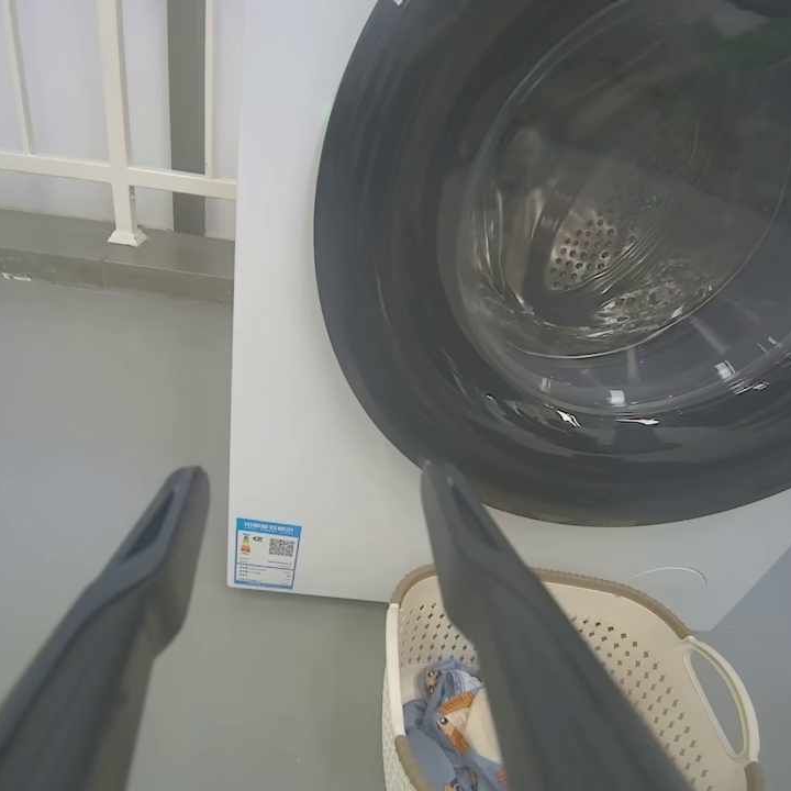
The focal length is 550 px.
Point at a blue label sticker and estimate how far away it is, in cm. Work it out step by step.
Pixel: (265, 539)
Endpoints: (234, 550), (297, 558)
Apparent span = √((297 - 234)² + (558 - 550)²) = 64 px
True span ≈ 6.3 cm
Distance from the camera = focal length × true span / apparent span = 550 × 6.3 / 64 = 54.1 cm
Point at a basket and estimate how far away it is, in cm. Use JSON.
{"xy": [645, 646], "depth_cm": 50.4}
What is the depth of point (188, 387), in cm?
89.9
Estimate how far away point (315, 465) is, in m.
0.477
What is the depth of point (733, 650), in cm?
62.0
